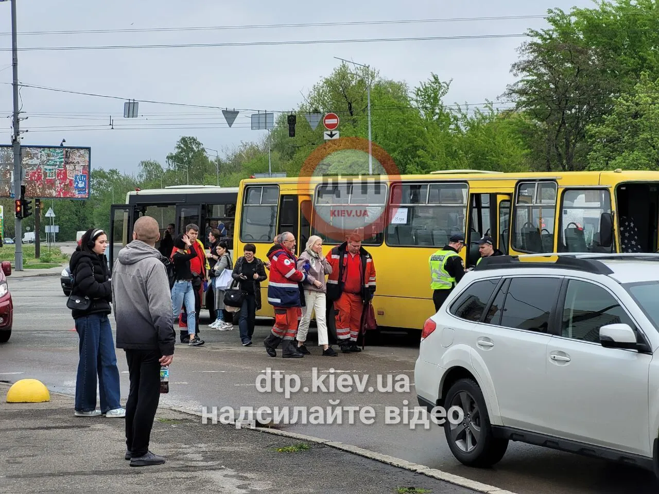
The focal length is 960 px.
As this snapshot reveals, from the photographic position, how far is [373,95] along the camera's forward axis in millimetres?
49938

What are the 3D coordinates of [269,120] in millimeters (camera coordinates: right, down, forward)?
(-2692, -5648, 42625)

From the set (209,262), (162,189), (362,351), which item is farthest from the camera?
(162,189)

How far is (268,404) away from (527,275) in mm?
4073

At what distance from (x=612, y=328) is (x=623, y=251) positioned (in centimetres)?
782

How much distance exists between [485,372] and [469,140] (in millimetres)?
39327

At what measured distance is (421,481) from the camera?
21.5 ft

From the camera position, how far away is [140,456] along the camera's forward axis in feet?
22.9

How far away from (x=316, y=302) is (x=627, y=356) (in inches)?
342

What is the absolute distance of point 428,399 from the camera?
7738 millimetres

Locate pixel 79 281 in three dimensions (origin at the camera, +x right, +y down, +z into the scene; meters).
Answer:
(-2.34, 0.32, 8.94)

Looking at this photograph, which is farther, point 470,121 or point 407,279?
point 470,121

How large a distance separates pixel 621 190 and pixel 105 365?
7.86 metres

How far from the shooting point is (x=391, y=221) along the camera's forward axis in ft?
53.0

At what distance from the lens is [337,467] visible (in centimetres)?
701

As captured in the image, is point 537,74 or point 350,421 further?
point 537,74

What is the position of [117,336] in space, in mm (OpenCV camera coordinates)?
(-1571, 661, 7086)

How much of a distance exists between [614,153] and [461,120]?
7452 millimetres

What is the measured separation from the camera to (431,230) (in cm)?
1552

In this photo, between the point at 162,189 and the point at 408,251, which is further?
the point at 162,189

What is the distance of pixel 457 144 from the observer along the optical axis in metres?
45.5

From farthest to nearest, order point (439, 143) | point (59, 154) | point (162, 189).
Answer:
point (59, 154) > point (439, 143) > point (162, 189)

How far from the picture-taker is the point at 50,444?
25.3 ft
